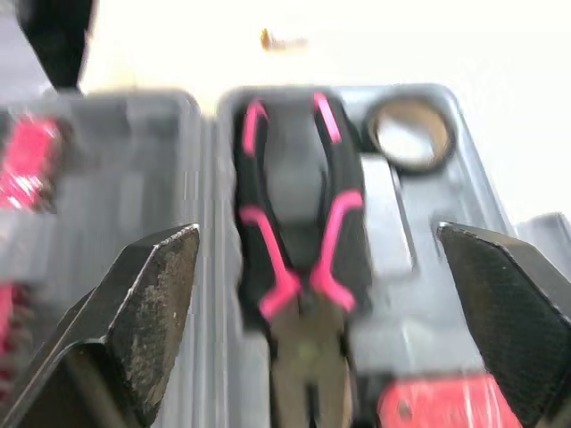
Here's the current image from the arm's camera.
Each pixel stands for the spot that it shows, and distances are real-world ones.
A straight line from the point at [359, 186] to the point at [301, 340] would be 2.5 in long.
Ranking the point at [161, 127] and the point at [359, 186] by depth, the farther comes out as the point at [161, 127].
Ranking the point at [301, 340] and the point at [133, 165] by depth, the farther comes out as the point at [133, 165].
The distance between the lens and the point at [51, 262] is 5.6 in.
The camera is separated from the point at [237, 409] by 4.5 in.
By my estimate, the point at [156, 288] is 2.7 in from the camera.
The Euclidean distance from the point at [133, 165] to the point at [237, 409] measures 4.7 in.
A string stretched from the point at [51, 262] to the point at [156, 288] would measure 4.0 in.
